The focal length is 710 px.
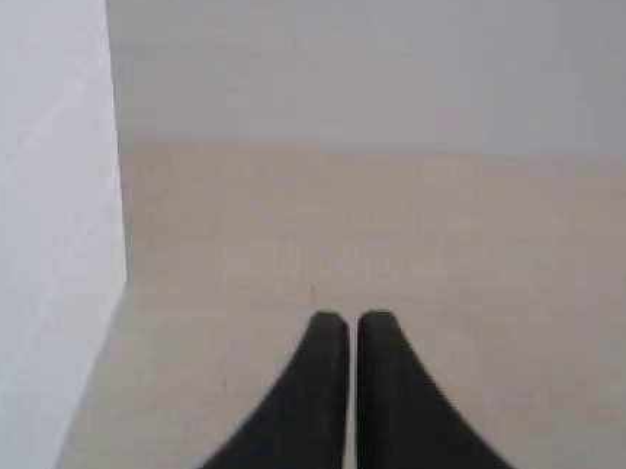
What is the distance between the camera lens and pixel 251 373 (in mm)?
433

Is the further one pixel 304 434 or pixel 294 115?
pixel 294 115

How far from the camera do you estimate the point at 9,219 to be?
0.303 metres

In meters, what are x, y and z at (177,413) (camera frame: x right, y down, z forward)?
(-0.072, 0.095, 0.405)

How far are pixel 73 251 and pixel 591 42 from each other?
0.489 m

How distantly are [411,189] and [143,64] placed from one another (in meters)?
0.272

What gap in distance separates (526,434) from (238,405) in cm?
15.8

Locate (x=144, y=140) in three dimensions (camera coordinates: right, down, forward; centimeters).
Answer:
(-16.4, -9.3, 70.8)

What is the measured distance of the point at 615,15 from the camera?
61.7cm

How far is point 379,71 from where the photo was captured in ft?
2.158

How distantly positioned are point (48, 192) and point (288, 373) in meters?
0.278

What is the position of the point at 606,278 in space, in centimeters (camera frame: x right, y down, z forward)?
(22.1, 3.3, 53.2)

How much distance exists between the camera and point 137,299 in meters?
0.490

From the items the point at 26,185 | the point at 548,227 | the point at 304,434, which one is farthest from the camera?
the point at 548,227

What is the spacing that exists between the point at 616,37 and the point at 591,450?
1.321 ft

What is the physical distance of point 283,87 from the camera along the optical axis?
0.671m

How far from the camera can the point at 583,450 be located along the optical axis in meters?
0.388

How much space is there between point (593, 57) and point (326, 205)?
287 millimetres

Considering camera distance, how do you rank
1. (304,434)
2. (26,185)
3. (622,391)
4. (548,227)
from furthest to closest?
(548,227)
(622,391)
(26,185)
(304,434)

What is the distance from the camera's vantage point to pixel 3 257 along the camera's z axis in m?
0.302

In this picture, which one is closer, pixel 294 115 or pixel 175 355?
pixel 175 355

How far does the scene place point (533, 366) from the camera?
1.457 ft

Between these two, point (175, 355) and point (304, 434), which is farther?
point (175, 355)
